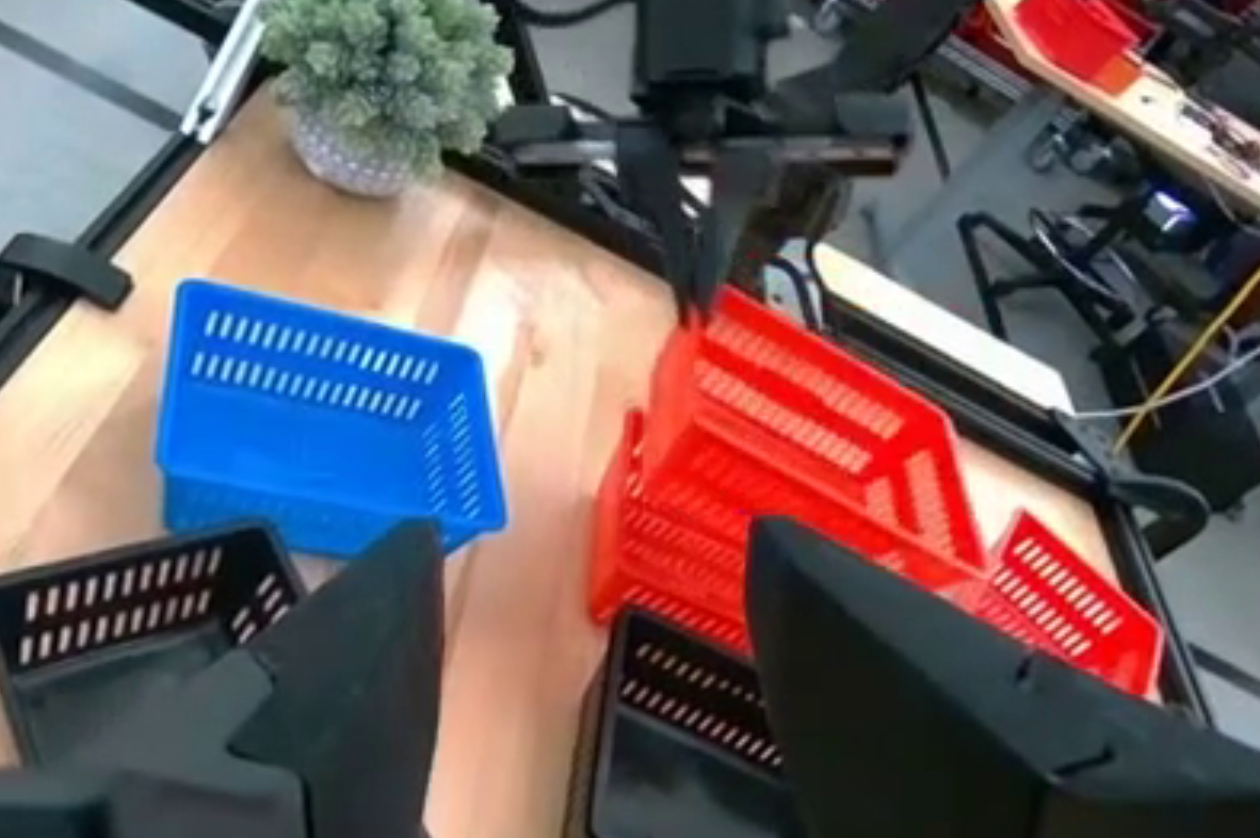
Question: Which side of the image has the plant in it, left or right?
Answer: Left.

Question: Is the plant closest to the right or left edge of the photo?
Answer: Left.

